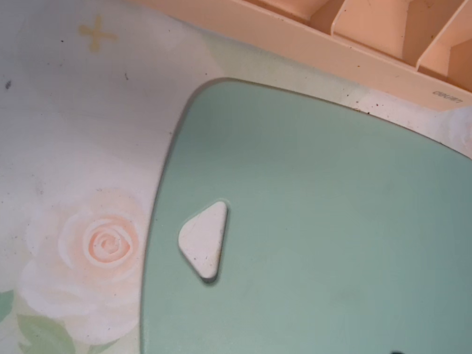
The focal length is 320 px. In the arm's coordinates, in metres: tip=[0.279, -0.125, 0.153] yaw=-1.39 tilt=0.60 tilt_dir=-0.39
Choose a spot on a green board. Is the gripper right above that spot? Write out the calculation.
Green board: pixel (357, 244)
Going straight down, the gripper lands at: (167, 248)
Offset right in the picture ≈ 0.168 m
Offset up in the picture ≈ -0.009 m
Picture right, in the arm's axes = (cos(yaw), sin(yaw)) = (cos(-1.39), sin(-1.39)) = (0.180, -0.984)
Picture up, in the arm's axes = (-sin(yaw), cos(yaw)) = (0.984, 0.180)
Move = offset right × picture right + offset up × picture up = 0.168 × (0.180, -0.984) + (-0.009) × (0.984, 0.180) = (0.021, -0.167) m
New position = tip + move = (0.279, -0.125) + (0.021, -0.167) = (0.300, -0.292) m
Distance to move = √(0.021² + (-0.167)²) = 0.168 m
Lined up (within 0.02 m)? 0.168 ≥ 0.02, so no
